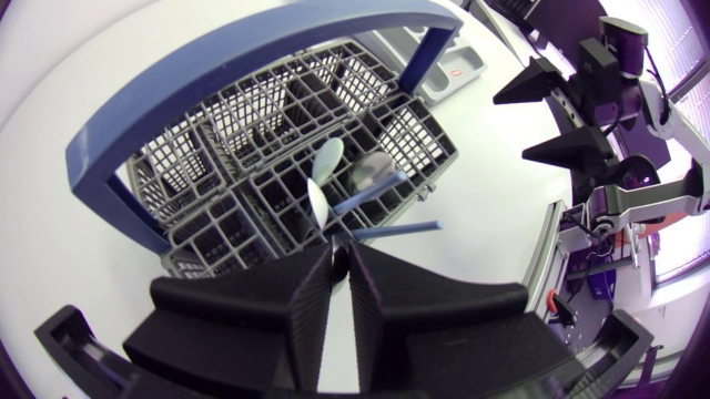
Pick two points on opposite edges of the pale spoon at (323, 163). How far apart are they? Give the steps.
Real size ≈ 2.6 cm
Edges: (313, 179), (340, 139)
Size in the image = √((340 − 313)² + (179 − 139)²) = 48 px
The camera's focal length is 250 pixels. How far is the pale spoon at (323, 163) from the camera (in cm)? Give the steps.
Depth = focal length × real size ÷ size in the image = 250 × 2.6 ÷ 48 = 13.5 cm
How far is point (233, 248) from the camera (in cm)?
11.7
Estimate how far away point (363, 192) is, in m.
0.126
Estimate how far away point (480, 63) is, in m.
0.476
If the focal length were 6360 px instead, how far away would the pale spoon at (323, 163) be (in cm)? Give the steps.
Depth = focal length × real size ÷ size in the image = 6360 × 2.6 ÷ 48 = 344.5 cm
